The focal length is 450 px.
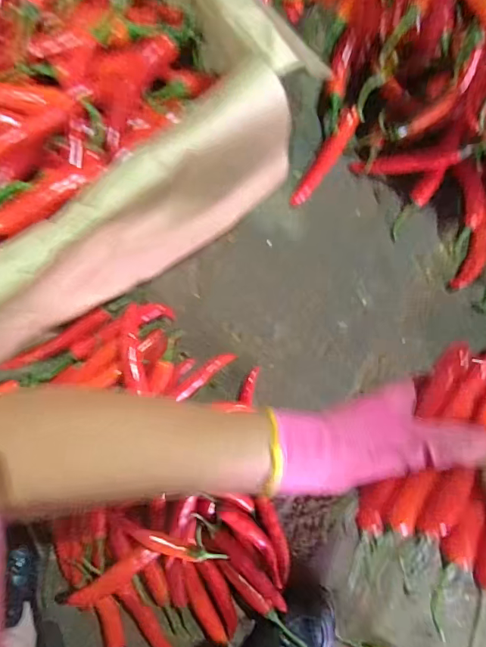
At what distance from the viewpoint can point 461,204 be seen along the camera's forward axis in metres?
0.563

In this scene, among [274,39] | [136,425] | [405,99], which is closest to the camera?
[136,425]

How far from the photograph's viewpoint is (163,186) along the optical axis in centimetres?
37.3

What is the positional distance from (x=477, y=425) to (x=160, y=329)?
14.24 inches

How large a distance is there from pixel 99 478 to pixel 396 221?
0.470m

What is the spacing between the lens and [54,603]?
567 mm

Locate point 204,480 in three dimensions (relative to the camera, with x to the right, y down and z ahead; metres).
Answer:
(-0.023, 0.095, 0.272)

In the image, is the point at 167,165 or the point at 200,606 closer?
the point at 167,165

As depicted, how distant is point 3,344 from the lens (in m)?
0.477

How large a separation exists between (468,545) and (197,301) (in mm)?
382

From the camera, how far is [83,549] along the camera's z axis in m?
0.545

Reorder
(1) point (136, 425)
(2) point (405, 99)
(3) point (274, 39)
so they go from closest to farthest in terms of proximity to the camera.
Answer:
(1) point (136, 425) → (3) point (274, 39) → (2) point (405, 99)

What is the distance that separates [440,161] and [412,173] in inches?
1.32

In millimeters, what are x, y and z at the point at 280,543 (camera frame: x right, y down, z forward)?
(46, 271, 557)

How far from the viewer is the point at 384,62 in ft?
1.691

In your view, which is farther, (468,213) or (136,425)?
(468,213)

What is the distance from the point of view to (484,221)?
1.791ft

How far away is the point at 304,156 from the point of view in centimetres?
56.5

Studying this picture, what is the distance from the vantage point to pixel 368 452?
0.292 metres

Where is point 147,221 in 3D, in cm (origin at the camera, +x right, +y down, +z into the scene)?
(-8.8, -9.5, 41.9)

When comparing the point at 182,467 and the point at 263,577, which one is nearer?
the point at 182,467

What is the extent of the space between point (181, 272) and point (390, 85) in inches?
13.16

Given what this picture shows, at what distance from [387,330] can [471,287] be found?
0.390 ft
